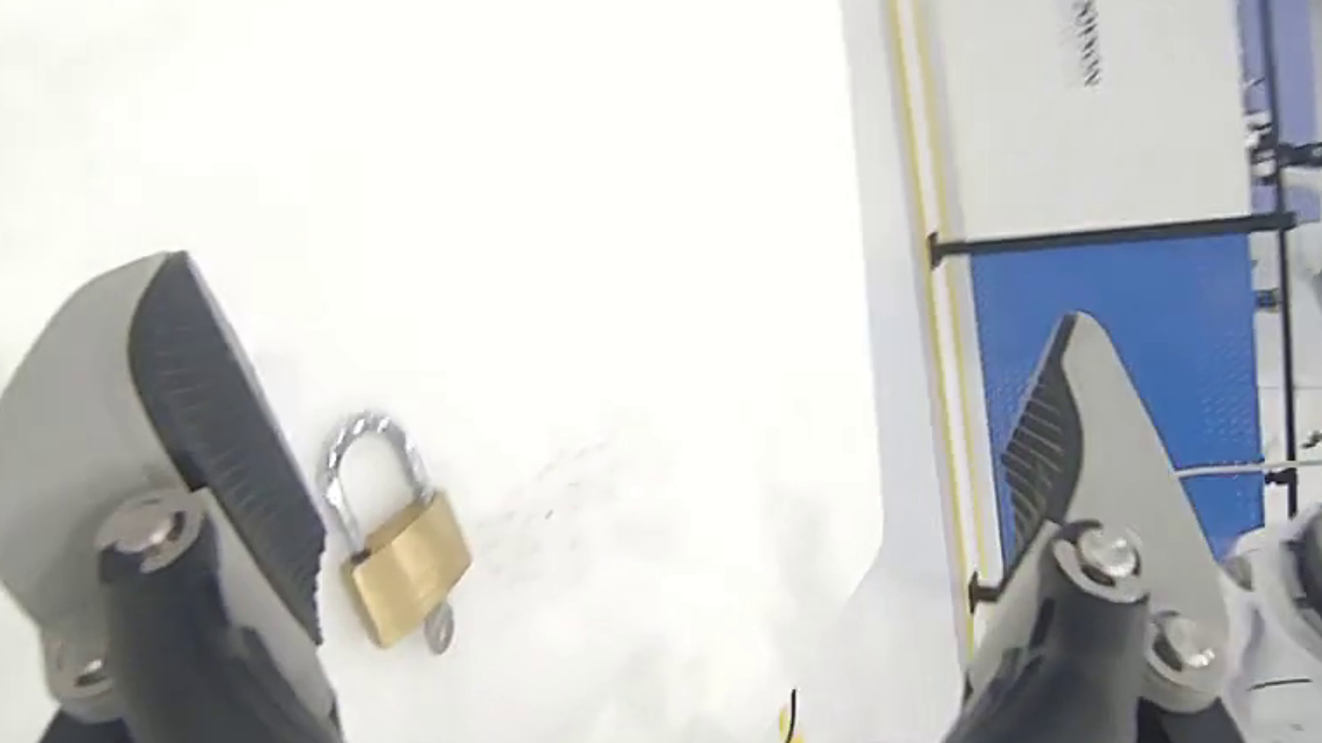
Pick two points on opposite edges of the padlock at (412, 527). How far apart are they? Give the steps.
Real size ~ 4.0 cm
Edges: (345, 557), (452, 510)
Size in the image = sqrt((452 - 345)**2 + (557 - 510)**2) = 117 px
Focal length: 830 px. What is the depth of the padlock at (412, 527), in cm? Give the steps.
Depth = focal length * real size / size in the image = 830 * 4.0 / 117 = 28.4 cm
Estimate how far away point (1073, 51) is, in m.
2.85
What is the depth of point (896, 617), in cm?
305.2
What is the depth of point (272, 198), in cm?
26.3
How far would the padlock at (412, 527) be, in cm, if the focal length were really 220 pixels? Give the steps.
Depth = focal length * real size / size in the image = 220 * 4.0 / 117 = 7.5 cm
